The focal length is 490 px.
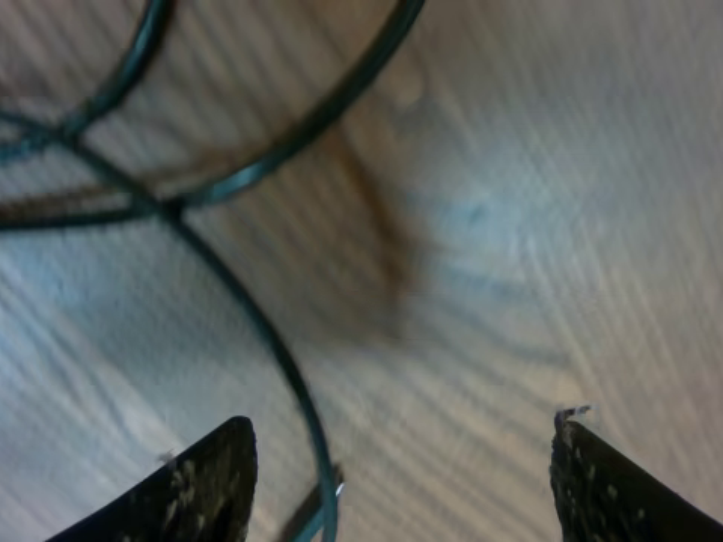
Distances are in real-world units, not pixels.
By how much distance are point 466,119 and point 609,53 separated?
0.147ft

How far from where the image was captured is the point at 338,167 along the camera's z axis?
0.14 metres

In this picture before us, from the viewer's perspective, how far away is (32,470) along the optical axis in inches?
6.64

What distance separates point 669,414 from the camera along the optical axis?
17.2 centimetres

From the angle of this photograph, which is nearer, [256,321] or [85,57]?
[85,57]

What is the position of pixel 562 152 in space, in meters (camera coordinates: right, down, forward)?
(0.060, -0.035, 0.140)

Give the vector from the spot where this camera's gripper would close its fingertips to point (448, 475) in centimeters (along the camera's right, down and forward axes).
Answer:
(2.4, 4.1, 8.1)

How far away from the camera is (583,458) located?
0.08 m

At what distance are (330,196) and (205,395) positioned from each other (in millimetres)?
76

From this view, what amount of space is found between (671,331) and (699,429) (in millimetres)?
47

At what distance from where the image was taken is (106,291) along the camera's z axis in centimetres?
15.0

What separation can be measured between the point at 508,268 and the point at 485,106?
0.05 m

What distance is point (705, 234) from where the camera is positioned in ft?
0.49

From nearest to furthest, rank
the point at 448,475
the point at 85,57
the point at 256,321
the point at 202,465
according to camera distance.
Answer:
the point at 202,465, the point at 85,57, the point at 256,321, the point at 448,475

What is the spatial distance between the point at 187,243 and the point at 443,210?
0.246 feet

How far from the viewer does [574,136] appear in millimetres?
139

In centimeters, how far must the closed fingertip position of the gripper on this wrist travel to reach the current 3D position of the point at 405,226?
7.0

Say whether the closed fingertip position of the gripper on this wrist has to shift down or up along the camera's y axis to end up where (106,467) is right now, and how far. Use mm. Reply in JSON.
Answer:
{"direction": "down", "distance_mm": 31}

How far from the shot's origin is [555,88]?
0.442 feet

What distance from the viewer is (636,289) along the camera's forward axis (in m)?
0.15

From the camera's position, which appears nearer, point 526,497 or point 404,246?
point 404,246

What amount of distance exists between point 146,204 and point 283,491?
107 millimetres

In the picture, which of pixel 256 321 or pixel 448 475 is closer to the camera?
pixel 256 321

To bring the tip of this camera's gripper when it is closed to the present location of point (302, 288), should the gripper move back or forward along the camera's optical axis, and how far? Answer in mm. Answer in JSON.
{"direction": "forward", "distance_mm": 57}

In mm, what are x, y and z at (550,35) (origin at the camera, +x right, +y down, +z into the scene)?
(52, -65, 130)

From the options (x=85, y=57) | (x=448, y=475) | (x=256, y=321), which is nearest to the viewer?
(x=85, y=57)

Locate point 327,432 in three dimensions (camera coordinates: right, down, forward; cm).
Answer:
(-1.1, 5.5, 16.8)
